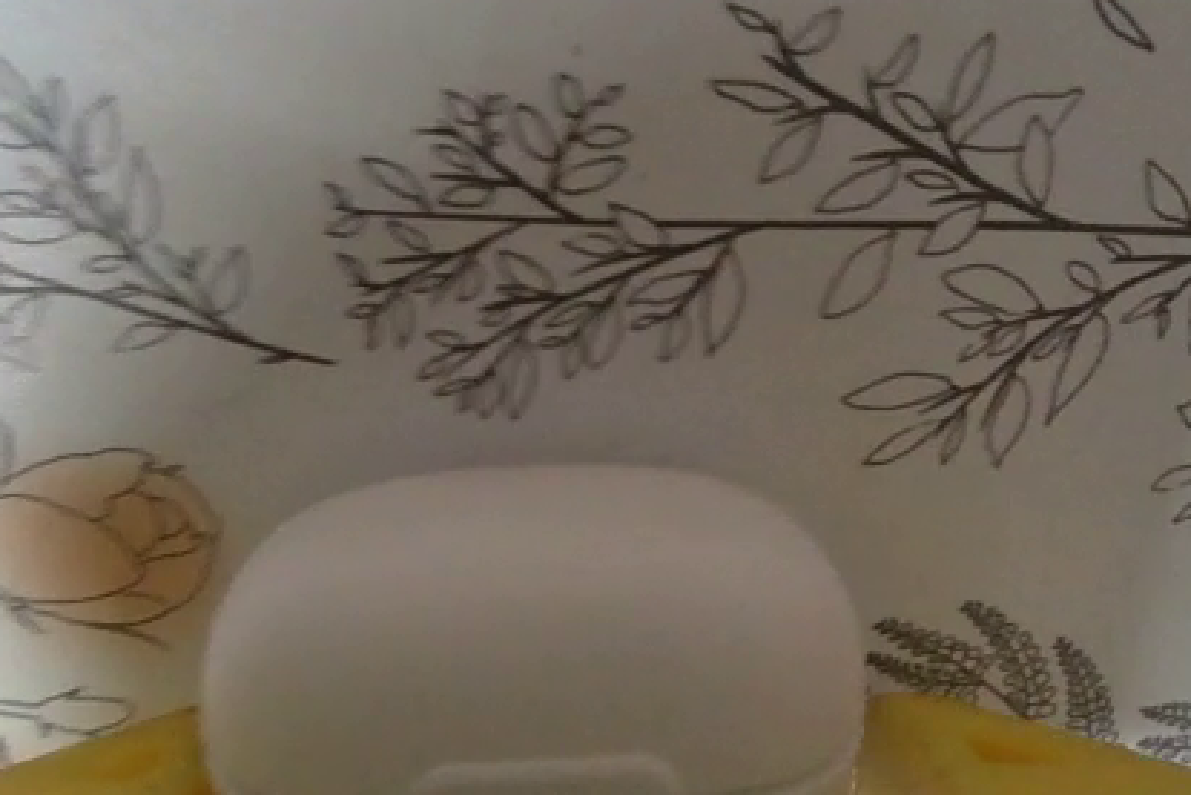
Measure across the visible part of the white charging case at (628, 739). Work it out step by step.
Real size: about 4.5 cm
Edges: (202, 739), (859, 739)
Size in the image = 859 - 202 = 657 px
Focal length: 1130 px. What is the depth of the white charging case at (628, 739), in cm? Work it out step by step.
Depth = focal length * real size / size in the image = 1130 * 4.5 / 657 = 7.7 cm
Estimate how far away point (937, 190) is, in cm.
7.8
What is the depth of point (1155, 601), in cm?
9.2
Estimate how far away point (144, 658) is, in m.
0.09
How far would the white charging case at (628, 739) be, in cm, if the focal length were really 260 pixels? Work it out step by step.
Depth = focal length * real size / size in the image = 260 * 4.5 / 657 = 1.8 cm
